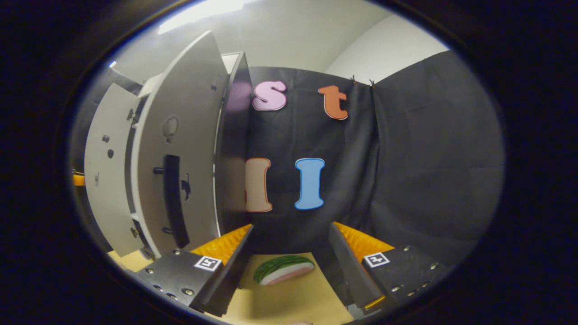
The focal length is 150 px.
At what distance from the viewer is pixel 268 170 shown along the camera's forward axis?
746 millimetres

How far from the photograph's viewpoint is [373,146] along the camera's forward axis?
0.839 m

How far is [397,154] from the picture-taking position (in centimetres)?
68.1

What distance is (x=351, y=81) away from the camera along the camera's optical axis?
871 mm

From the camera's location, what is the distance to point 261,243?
71.9 cm

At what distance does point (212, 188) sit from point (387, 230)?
0.918 m

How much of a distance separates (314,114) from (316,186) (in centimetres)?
47.1

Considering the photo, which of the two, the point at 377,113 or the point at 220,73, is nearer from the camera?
the point at 220,73

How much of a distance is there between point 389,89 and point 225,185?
45.84 inches

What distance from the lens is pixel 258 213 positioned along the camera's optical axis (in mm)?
732

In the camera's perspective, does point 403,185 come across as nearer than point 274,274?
No

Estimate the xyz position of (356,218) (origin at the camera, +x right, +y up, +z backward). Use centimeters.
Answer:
(43.8, -39.5, -82.6)

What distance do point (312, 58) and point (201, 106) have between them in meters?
2.459

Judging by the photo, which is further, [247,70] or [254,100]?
[254,100]

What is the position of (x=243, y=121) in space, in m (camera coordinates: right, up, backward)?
(-0.212, 0.229, -0.601)

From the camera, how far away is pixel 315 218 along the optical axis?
793mm

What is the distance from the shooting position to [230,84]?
0.365 meters

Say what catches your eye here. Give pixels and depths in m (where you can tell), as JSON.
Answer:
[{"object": "table", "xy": [289, 302]}, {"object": "watermelon slice", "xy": [283, 270], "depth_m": 0.458}]
